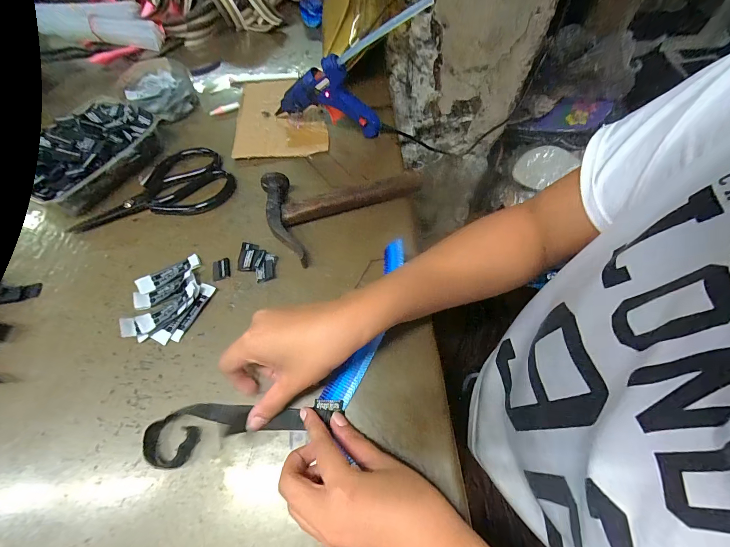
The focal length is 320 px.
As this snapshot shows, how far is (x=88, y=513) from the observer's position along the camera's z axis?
245mm

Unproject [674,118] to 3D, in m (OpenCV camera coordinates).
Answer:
(0.189, -0.095, 0.199)

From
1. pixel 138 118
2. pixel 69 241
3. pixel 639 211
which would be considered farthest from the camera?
pixel 138 118

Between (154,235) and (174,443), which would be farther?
(154,235)

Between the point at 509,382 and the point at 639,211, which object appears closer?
the point at 639,211

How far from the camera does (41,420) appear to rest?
27.9 cm

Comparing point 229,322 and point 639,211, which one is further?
point 229,322

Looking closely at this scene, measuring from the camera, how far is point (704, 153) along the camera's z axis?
0.571 feet

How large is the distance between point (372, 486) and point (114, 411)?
23.6 cm

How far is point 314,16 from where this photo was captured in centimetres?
58.9

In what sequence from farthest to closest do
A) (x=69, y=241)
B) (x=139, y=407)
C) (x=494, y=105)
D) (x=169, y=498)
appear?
1. (x=494, y=105)
2. (x=69, y=241)
3. (x=139, y=407)
4. (x=169, y=498)

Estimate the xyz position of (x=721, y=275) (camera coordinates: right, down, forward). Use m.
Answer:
(0.166, 0.001, 0.151)

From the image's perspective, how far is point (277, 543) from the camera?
9.26 inches

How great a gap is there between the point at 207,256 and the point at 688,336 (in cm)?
39.0

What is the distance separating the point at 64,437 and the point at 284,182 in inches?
12.26

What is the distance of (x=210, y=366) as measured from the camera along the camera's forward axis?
0.984ft

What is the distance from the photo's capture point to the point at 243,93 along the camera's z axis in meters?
0.500

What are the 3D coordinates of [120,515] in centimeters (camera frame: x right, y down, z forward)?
(-18.3, 18.2, 24.4)

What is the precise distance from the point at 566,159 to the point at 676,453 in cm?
67.4

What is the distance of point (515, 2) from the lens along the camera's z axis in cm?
39.9

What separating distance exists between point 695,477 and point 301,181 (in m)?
0.413

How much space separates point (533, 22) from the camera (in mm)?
424

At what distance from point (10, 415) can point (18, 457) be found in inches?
1.56
